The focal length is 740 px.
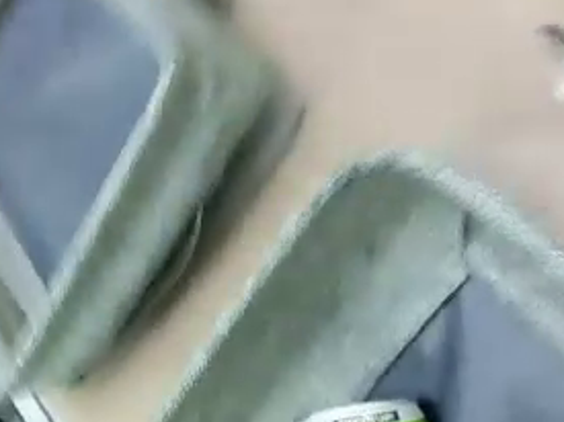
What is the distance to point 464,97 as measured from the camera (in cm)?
33.6

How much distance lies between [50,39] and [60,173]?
3.78 inches

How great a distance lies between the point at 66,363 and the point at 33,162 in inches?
6.32

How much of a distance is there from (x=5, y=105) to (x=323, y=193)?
0.313 metres

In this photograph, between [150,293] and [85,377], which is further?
[85,377]

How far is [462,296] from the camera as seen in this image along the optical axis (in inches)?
12.34

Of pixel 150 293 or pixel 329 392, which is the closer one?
pixel 329 392

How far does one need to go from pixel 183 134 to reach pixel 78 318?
0.105 m

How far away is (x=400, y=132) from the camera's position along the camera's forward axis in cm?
34.8

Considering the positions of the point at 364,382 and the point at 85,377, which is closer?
the point at 364,382

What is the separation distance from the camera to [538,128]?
1.035 feet

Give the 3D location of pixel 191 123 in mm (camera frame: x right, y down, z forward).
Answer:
(-39, -38, 320)

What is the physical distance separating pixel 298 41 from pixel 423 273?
14.2 centimetres

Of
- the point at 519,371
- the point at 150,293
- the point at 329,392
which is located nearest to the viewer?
the point at 519,371

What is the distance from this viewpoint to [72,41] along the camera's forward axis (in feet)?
1.522

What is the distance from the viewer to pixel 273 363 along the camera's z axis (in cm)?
33.4

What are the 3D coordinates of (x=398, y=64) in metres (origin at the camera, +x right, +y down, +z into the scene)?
(0.057, -0.071, 0.355)

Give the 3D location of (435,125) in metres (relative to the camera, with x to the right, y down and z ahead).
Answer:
(0.072, -0.040, 0.340)

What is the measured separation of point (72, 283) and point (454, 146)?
0.607 feet

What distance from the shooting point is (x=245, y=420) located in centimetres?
34.1

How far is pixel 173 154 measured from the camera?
32.3cm

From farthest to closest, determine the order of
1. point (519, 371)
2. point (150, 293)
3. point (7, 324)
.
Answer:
point (7, 324) > point (150, 293) > point (519, 371)

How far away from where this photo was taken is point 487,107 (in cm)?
32.9
